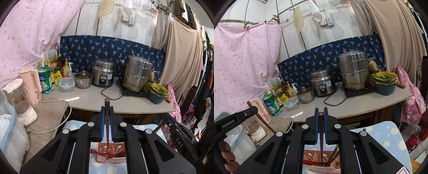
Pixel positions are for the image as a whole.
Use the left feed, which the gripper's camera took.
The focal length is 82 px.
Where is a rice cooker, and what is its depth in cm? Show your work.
Pixel: (103, 72)
Edges: (92, 70), (113, 75)
Apparent size = √((113 − 92)² + (75 − 70)²) = 22 px
True size ≈ 22.3 cm
Distance from the camera = focal length × true size / apparent size = 82 × 22.3 / 22 = 83.1 cm
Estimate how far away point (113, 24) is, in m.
0.856
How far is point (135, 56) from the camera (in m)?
0.696
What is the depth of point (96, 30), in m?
0.890
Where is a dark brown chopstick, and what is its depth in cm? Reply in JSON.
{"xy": [107, 120], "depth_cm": 11.6}
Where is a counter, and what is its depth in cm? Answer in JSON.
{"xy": [93, 99], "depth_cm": 66.2}
